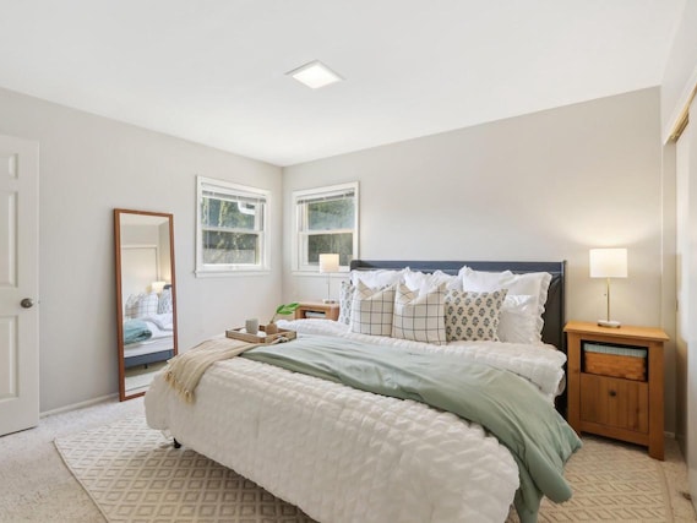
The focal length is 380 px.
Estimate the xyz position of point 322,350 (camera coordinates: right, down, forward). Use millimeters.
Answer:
(-151, 523, 2204)

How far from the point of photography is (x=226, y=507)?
1845 millimetres

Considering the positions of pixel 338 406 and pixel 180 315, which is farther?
pixel 180 315

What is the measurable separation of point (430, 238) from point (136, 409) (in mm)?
3054

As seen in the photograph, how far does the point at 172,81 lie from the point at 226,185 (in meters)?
1.72

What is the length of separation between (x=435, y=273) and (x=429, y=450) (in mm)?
2306

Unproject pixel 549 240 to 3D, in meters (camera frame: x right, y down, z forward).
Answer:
(1.68, -0.17, 3.19)

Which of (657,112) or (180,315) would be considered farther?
(180,315)

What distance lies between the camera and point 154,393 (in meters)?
2.34

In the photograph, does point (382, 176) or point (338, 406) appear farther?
point (382, 176)

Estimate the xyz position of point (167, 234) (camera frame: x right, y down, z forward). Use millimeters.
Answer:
(-1804, -267, 3721)

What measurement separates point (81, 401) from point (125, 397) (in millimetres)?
322

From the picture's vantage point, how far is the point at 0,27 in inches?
80.0

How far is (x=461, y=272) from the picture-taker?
3308 mm

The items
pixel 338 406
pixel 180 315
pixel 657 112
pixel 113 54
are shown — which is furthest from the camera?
pixel 180 315

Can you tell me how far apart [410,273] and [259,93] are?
6.56 feet

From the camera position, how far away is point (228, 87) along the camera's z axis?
9.05ft

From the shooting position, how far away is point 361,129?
364 centimetres

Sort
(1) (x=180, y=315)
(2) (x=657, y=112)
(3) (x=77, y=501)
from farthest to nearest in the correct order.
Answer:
(1) (x=180, y=315), (2) (x=657, y=112), (3) (x=77, y=501)

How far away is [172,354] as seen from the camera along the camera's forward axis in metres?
3.70

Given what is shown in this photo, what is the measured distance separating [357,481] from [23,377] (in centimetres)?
265

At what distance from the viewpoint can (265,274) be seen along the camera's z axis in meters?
4.79

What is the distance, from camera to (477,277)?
3163mm
